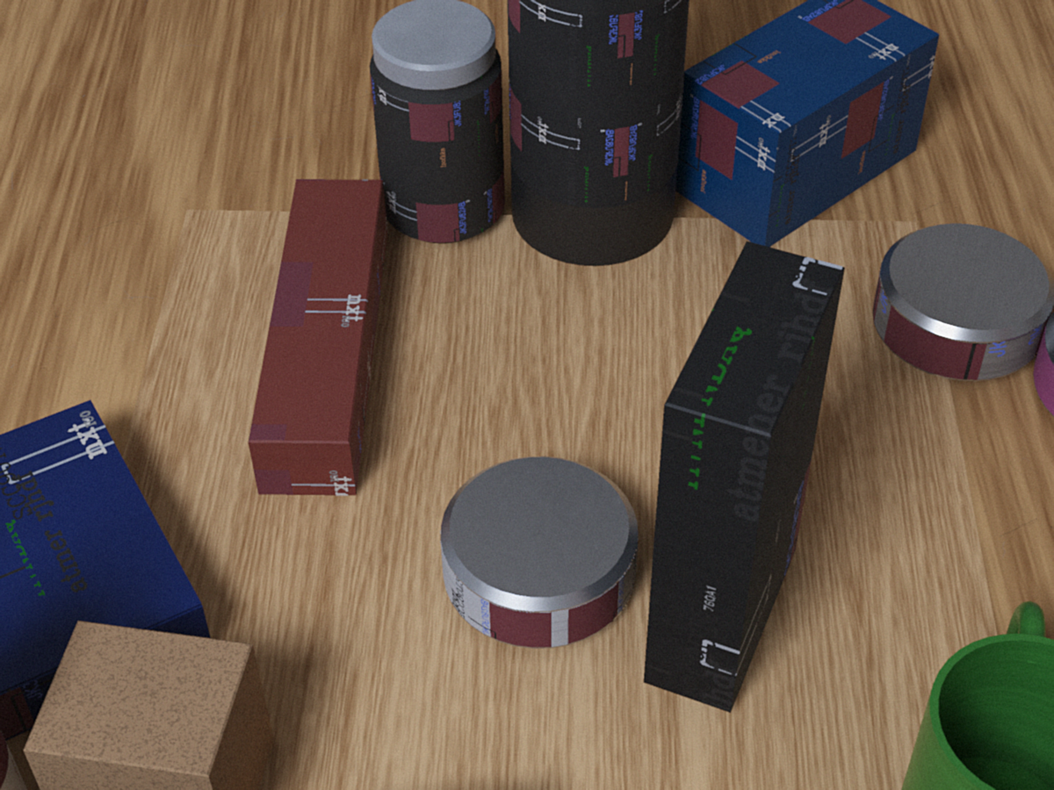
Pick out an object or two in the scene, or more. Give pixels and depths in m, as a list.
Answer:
- jar [438, 119]: 0.828 m

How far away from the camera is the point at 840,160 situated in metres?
0.889

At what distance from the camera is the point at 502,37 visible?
1.027 m

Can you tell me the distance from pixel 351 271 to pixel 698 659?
0.894 feet

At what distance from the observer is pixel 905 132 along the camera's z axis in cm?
92.2

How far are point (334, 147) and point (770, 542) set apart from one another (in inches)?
16.32

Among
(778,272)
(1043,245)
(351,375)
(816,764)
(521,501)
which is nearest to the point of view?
(778,272)

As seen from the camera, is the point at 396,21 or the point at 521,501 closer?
the point at 521,501

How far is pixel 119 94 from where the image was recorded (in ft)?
3.251

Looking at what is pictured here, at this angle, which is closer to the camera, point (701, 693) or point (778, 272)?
point (778, 272)

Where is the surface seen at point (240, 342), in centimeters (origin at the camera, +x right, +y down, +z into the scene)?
(-14.4, -2.6, 84.5)

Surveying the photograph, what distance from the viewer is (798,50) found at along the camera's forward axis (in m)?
0.877

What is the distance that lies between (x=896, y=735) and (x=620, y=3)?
0.345 m

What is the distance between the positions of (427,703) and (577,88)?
300 mm

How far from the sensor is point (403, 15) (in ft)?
2.750

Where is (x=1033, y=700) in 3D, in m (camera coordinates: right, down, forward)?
(0.193, 0.116, 0.639)

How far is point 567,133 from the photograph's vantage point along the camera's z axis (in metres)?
0.821

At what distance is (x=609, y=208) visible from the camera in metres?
0.853
